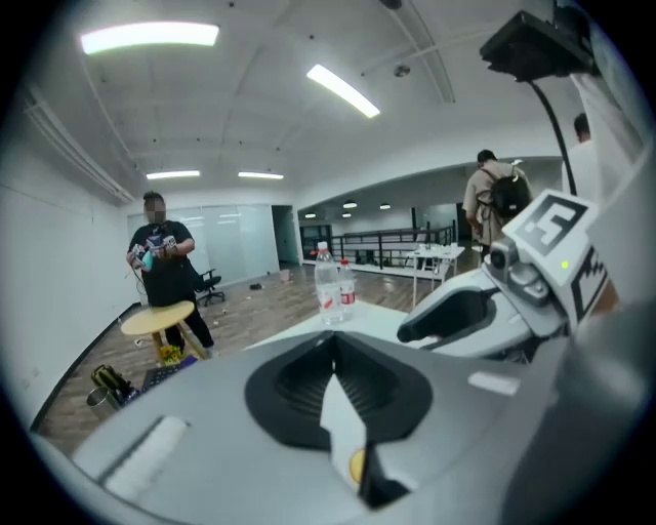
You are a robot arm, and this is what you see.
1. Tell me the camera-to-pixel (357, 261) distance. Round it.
4.4 m
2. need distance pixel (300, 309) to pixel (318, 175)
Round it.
3.8 m
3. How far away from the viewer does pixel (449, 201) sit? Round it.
3.9 m
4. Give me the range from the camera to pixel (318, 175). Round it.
4.4 m
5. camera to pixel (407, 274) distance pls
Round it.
2.9 m
